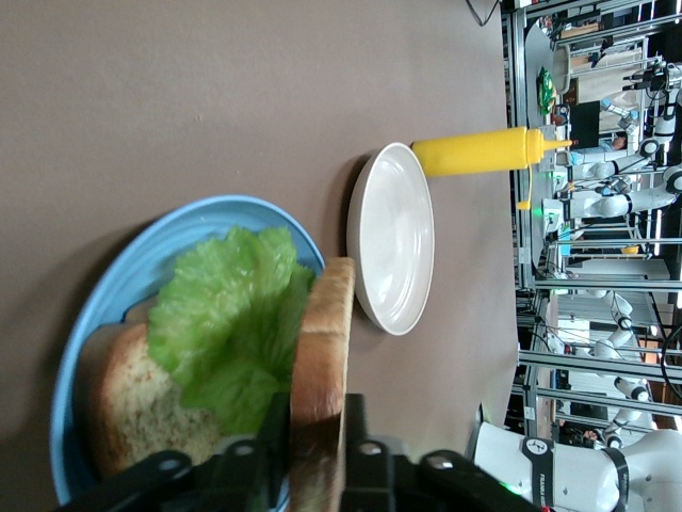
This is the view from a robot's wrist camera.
depth from camera for the bottom slice at pixel (128,400)
0.18 meters.

How far is the surface at (151,202) from me, looking through this camera?
0.21 meters.

How far away does the surface at (114,145) sit from the point where this was shot?
0.20 meters.

Tell me if the surface at (419,309) is beyond 0.8 meters from the camera.
No.

Out of the surface at (39,244) and the surface at (255,184), which one is the farther away?
The surface at (255,184).

What distance separates the surface at (102,147) from the camera?
0.19 meters.

What depth would a depth sensor at the camera report for the surface at (435,437)?
0.64 meters.

